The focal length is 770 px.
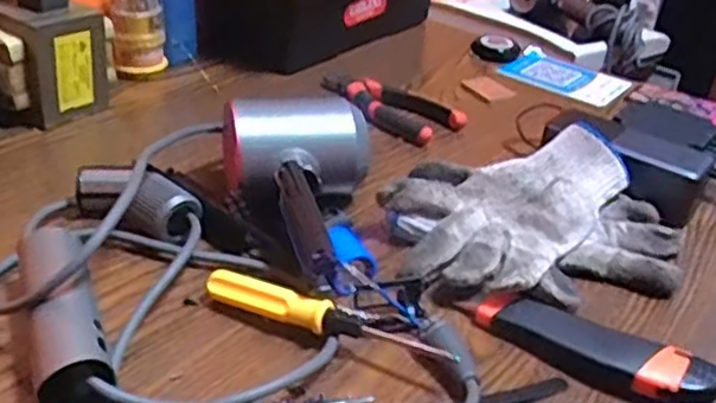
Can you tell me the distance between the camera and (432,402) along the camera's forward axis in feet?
1.400

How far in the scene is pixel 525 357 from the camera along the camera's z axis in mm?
467

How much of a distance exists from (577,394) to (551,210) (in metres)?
0.144

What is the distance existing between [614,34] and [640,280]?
713 millimetres

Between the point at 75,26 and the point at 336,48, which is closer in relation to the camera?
the point at 75,26

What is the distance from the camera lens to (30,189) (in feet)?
1.975

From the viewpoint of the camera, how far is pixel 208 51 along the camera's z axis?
2.736ft

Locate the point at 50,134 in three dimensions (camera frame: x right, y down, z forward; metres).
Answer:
(-0.261, -0.057, 0.658)

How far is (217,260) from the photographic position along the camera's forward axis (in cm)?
51.4

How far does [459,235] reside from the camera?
0.525m

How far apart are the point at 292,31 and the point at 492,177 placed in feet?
0.974

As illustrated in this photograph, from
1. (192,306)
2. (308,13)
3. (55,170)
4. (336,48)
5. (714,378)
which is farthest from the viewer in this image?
(336,48)

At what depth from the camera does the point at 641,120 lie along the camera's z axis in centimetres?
66.5

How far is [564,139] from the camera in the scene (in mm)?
611

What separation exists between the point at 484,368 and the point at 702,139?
0.333 metres

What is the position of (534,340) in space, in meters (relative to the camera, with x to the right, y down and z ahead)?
(0.107, 0.085, 0.469)

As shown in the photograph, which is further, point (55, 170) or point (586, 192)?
point (55, 170)

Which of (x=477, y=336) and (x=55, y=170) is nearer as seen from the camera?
(x=477, y=336)

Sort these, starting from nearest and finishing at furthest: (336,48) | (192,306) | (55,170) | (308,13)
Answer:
(192,306) → (55,170) → (308,13) → (336,48)

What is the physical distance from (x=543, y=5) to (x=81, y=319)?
1.043m

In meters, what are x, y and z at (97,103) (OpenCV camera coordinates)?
(-0.233, -0.088, 0.695)

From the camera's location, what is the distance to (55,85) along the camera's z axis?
655 millimetres

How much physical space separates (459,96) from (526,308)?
0.370 meters
